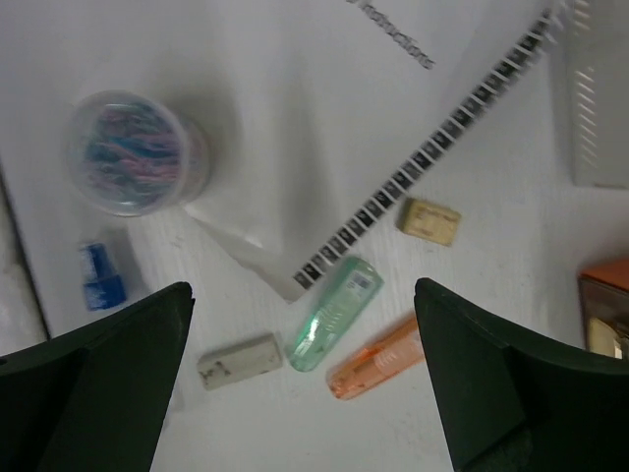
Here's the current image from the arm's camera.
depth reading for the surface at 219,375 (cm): 25.5
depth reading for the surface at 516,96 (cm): 24.2
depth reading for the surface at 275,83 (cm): 23.3
